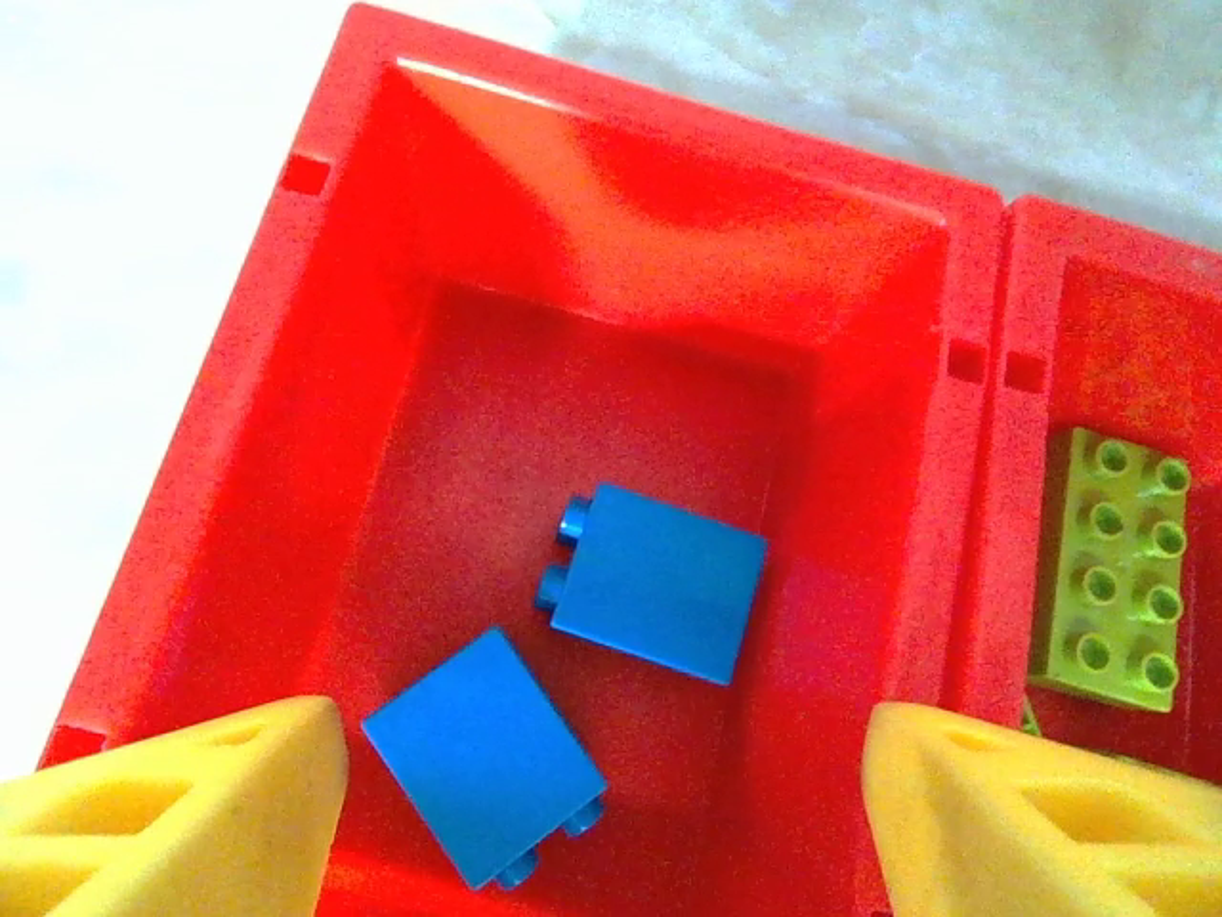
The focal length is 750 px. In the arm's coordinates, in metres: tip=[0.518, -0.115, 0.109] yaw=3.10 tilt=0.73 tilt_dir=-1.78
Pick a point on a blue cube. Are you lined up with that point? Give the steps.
Blue cube: at (478, 746)
Spot straight below the gripper: (560, 713)
Error right in the image ≈ -0.016 m
Error up in the image ≈ -0.007 m
Image right, in the arm's axes = (cos(yaw), sin(yaw)) = (cos(3.10), sin(3.10)) = (-0.999, 0.042)
Image up, in the arm's axes = (-sin(yaw), cos(yaw)) = (-0.042, -0.999)
Move = error right × image right + error up × image up = -0.016 × (-0.999, 0.042) + (-0.007) × (-0.042, -0.999) = (0.016, 0.006) m
Target = tip + move = (0.518, -0.115) + (0.016, 0.006) = (0.534, -0.109) m
Length of the move = √(0.016² + 0.006²) = 0.017 m
Lined up (within 0.02 m)? 0.017 < 0.02, so yes
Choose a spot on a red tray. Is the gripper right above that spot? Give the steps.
Red tray: at (537, 277)
Spot straight below the gripper: (560, 713)
Error right in the image ≈ -0.007 m
Error up in the image ≈ 0.101 m
Image right, in the arm's axes = (cos(yaw), sin(yaw)) = (cos(3.10), sin(3.10)) = (-0.999, 0.042)
Image up, in the arm's axes = (-sin(yaw), cos(yaw)) = (-0.042, -0.999)
Move = error right × image right + error up × image up = -0.007 × (-0.999, 0.042) + 0.101 × (-0.042, -0.999) = (0.003, -0.101) m
Target = tip + move = (0.518, -0.115) + (0.003, -0.101) = (0.521, -0.216) m
Length of the move = √(0.003² + (-0.101)²) = 0.101 m
Lined up (within 0.02 m)? 0.101 ≥ 0.02, so no
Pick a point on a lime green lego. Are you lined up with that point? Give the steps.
Lime green lego: at (1110, 606)
Spot straight below the gripper: (560, 713)
Error right in the image ≈ 0.131 m
Error up in the image ≈ 0.022 m
Image right, in the arm's axes = (cos(yaw), sin(yaw)) = (cos(3.10), sin(3.10)) = (-0.999, 0.042)
Image up, in the arm's axes = (-sin(yaw), cos(yaw)) = (-0.042, -0.999)
Move = error right × image right + error up × image up = 0.131 × (-0.999, 0.042) + 0.022 × (-0.042, -0.999) = (-0.132, -0.016) m
Target = tip + move = (0.518, -0.115) + (-0.132, -0.016) = (0.386, -0.131) m
Length of the move = √((-0.132)² + (-0.016)²) = 0.133 m
Lined up (within 0.02 m)? 0.133 ≥ 0.02, so no
